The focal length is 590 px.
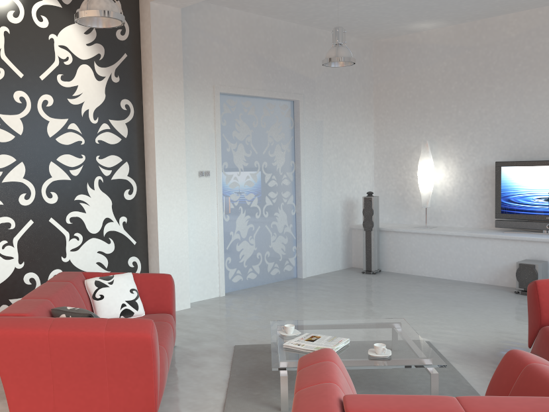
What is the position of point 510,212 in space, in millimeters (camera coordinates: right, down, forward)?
(3069, 91, 7708)

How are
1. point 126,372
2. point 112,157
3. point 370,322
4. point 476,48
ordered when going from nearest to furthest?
point 126,372 < point 370,322 < point 112,157 < point 476,48

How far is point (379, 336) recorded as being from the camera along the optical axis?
4329 mm

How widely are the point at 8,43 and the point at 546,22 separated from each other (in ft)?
20.7

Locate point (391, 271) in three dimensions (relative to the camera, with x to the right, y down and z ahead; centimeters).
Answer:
(170, 96, 861)

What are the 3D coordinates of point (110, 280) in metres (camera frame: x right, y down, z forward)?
(-1.31, 0.59, 4.64)

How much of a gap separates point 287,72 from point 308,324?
166 inches

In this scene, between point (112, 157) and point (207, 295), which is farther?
point (207, 295)

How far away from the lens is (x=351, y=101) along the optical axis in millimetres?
8950

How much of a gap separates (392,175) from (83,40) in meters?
5.18

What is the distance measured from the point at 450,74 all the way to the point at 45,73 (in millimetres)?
5540

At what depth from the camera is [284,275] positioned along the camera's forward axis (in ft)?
26.6

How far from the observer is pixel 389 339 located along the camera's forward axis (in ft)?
14.0

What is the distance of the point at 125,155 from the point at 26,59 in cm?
133

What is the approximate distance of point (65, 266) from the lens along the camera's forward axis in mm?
5709

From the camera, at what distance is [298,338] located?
420 centimetres

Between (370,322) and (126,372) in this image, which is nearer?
(126,372)

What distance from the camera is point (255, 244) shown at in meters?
7.70

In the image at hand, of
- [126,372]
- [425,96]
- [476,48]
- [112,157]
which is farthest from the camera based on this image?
[425,96]

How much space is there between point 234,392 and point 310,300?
2917 millimetres

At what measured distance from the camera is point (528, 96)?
25.3 feet

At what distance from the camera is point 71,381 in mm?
3297

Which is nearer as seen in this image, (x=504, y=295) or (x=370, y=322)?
(x=370, y=322)
